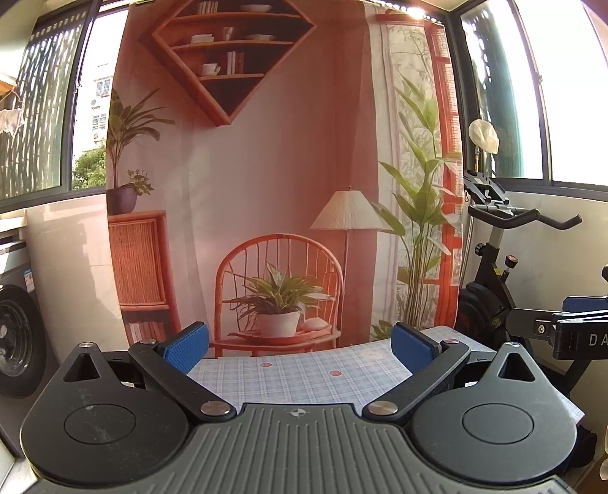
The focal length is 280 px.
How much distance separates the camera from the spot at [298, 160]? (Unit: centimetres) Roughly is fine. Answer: The spot at [298, 160] has a depth from the camera of 80 centimetres.
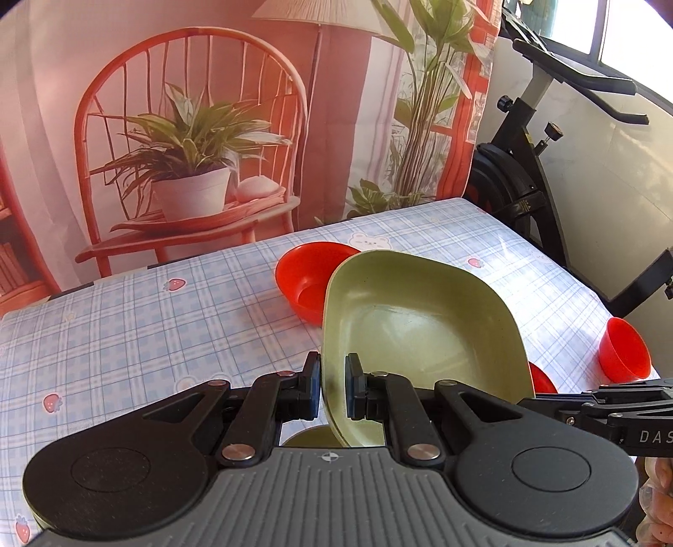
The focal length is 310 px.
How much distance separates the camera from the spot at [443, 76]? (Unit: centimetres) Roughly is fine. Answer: The spot at [443, 76] has a depth from the camera of 56 centimetres.
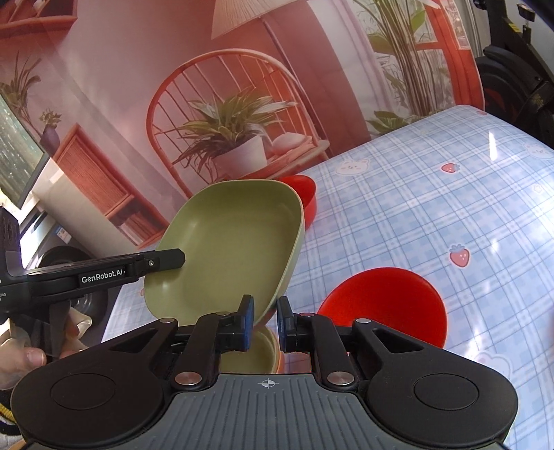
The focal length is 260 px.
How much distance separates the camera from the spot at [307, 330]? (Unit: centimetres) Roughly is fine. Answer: The spot at [307, 330] has a depth from the camera of 9 centimetres.
